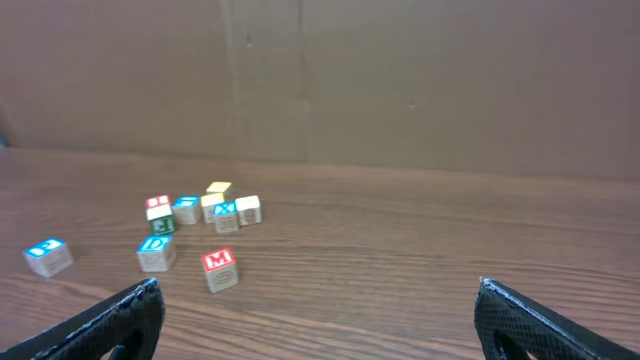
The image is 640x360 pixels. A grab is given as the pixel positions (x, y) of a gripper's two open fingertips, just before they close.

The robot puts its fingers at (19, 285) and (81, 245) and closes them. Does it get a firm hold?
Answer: Yes

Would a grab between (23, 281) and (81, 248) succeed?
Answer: Yes

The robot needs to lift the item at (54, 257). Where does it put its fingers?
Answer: [[26, 280], [75, 248]]

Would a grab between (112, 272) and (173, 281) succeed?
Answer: No

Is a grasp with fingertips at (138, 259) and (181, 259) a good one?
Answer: Yes

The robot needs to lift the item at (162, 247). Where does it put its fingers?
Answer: [[138, 282], [177, 240]]

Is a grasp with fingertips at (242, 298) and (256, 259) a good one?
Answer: No

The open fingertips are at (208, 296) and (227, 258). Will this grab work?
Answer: Yes

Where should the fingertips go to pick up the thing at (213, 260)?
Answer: [[196, 284], [244, 266]]

